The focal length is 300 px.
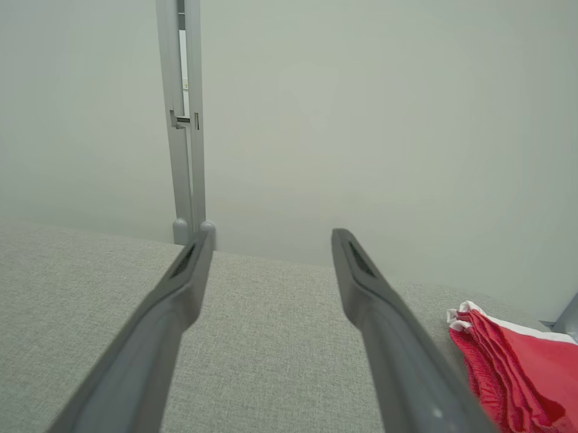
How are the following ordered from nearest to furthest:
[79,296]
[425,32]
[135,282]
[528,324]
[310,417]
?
1. [310,417]
2. [79,296]
3. [135,282]
4. [528,324]
5. [425,32]

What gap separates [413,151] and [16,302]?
672 mm

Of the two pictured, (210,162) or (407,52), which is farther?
(210,162)

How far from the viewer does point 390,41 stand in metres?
0.539

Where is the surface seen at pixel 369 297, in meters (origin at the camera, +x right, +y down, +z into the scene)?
(0.021, 0.022, 0.081)

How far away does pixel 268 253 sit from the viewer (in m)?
0.757

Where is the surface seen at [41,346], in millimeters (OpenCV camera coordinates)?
(-219, 117, 240)

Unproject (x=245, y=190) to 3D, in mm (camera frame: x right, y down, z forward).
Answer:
(-101, -59, 684)

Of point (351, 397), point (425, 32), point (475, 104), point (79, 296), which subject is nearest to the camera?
point (351, 397)

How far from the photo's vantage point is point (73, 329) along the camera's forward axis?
0.857ft

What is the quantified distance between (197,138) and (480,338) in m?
0.587

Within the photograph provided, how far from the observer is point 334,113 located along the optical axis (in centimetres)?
59.6

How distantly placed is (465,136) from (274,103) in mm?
377

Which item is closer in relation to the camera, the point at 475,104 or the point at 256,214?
the point at 475,104

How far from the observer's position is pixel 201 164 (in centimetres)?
66.3

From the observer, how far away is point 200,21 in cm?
53.5

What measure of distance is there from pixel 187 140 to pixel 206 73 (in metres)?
0.147

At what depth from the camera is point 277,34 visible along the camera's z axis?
0.540 meters

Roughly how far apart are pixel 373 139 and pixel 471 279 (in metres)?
0.433

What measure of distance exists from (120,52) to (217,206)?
38.0 centimetres

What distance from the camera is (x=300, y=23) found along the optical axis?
53.1 centimetres

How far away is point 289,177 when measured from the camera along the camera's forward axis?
2.170ft
